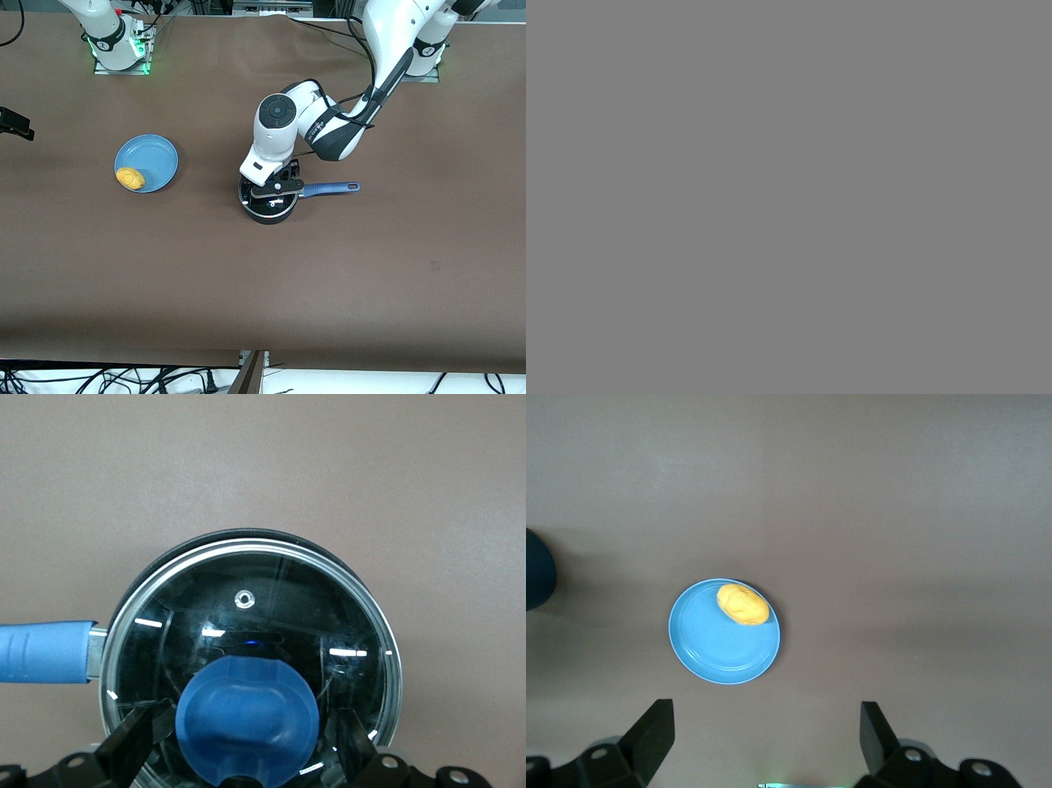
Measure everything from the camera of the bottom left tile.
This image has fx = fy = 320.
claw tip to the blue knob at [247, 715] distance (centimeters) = 3.8
